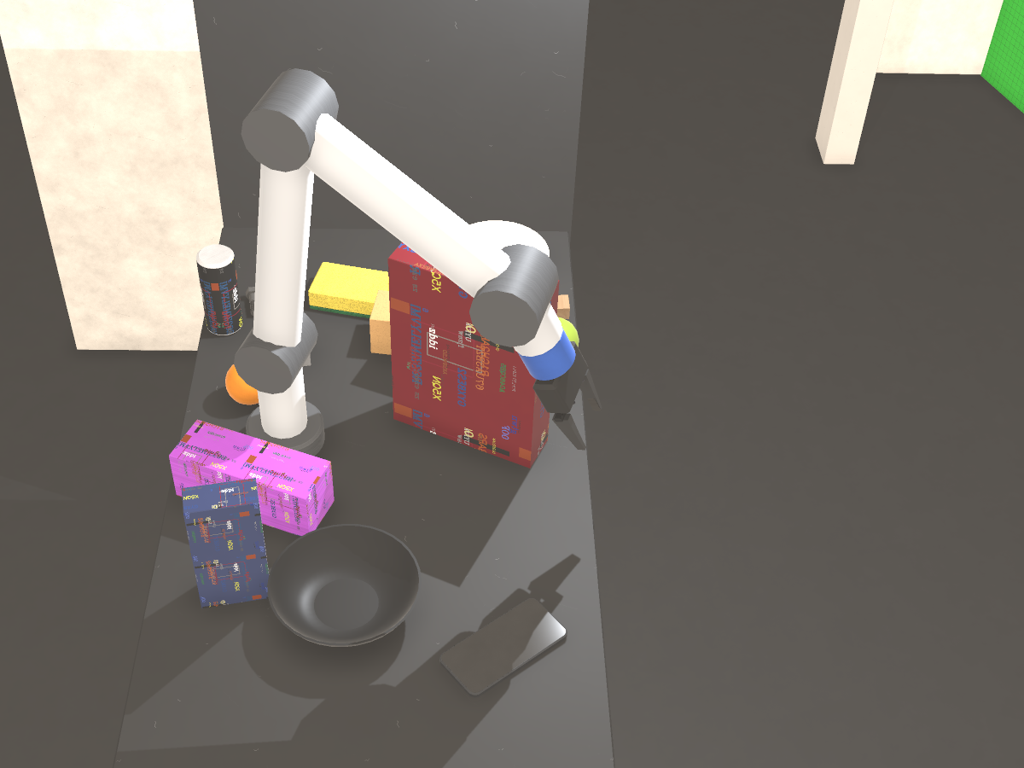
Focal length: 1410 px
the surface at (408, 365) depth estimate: 1.86m
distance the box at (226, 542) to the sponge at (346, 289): 0.57m
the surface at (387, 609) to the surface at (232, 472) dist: 0.26m
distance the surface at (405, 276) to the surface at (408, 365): 0.15m
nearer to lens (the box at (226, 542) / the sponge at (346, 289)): the box
